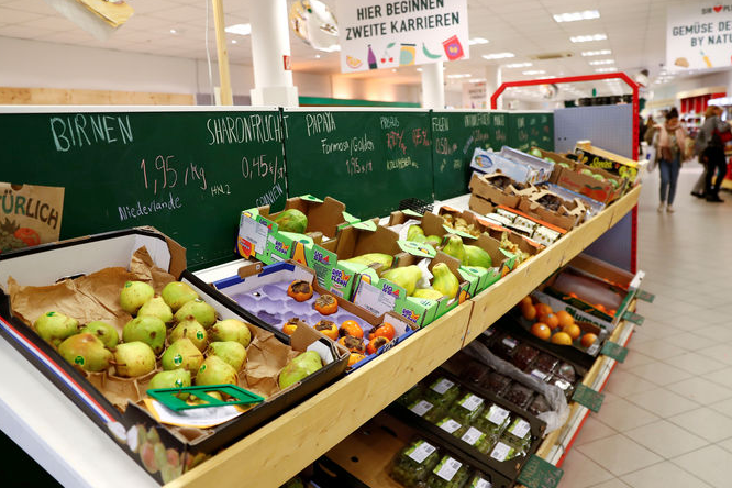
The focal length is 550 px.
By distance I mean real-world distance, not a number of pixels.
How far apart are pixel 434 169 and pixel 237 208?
1632mm

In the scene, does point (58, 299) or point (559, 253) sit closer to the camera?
point (58, 299)

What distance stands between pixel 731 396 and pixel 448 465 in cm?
229

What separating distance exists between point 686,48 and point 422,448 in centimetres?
798

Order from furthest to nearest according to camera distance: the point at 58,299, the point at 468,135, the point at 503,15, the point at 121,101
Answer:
1. the point at 121,101
2. the point at 503,15
3. the point at 468,135
4. the point at 58,299

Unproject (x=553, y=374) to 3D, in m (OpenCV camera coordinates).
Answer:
(0.99, 0.69, 2.89)

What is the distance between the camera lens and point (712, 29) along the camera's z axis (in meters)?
7.55

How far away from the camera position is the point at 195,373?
117 centimetres

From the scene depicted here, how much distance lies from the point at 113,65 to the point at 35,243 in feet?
40.3

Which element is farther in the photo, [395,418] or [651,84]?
[651,84]

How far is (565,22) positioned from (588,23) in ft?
1.99

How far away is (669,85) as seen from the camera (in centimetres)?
2884

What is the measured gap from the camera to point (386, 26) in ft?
14.4

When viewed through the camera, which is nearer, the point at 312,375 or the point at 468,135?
the point at 312,375

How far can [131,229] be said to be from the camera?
4.93ft

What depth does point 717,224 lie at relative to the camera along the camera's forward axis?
834 cm

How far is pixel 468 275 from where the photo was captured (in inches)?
71.2

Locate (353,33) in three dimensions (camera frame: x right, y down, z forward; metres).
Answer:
(-0.10, -1.72, 4.53)

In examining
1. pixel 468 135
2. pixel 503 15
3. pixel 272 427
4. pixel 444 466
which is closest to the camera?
pixel 272 427

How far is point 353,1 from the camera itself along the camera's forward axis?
445cm

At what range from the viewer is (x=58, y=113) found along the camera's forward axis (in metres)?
1.45

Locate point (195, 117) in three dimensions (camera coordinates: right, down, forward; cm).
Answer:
(-57, -42, 183)

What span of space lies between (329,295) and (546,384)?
1560 millimetres
